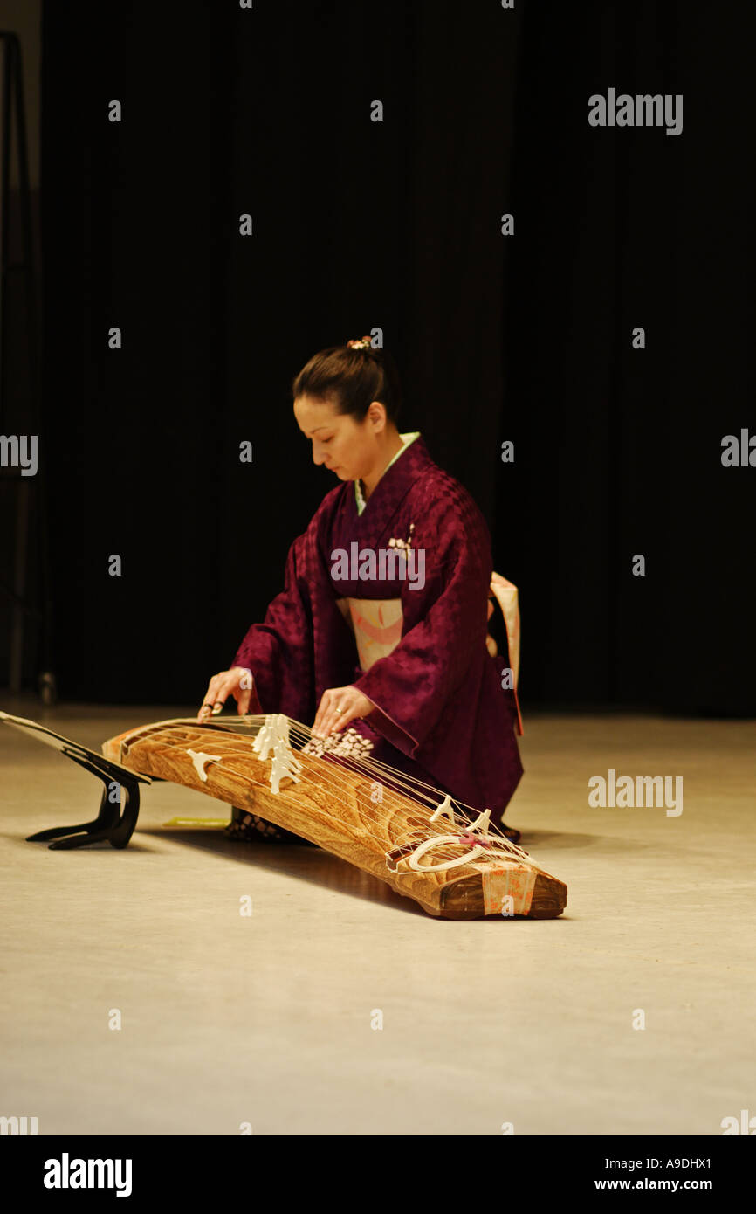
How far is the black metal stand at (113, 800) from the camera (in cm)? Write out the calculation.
Opposite edges: (97, 755), (57, 850)
Physical size ≈ 18.6 cm
Size in pixels = √((97 − 57)² + (850 − 755)²) = 103 px
Focal length ≈ 3300 px
Depth = focal length × physical size ÷ size in pixels = 3300 × 18.6 ÷ 103 = 595.9 cm
